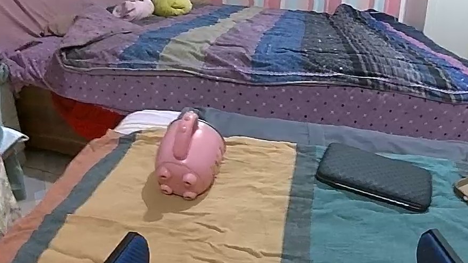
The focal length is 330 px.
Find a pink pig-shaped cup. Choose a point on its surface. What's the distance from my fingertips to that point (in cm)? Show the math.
Where the fingertips would meet: pixel (280, 229), depth ~ 13.1 cm
Pink pig-shaped cup: pixel (191, 151), depth ~ 33.9 cm
Ahead = object depth - fingertip depth = 33.9 - 13.1 = 20.8 cm
Right of the fingertips ~ -9.4 cm
Down from the fingertips ~ -2.6 cm
Total distance = sqrt(ahead**2 + right**2 + down**2) = sqrt(20.8**2 + (-9.4)**2 + (-2.6)**2) = 23.0 cm
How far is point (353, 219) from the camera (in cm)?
35.3
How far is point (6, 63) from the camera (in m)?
0.946
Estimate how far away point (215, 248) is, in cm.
29.4
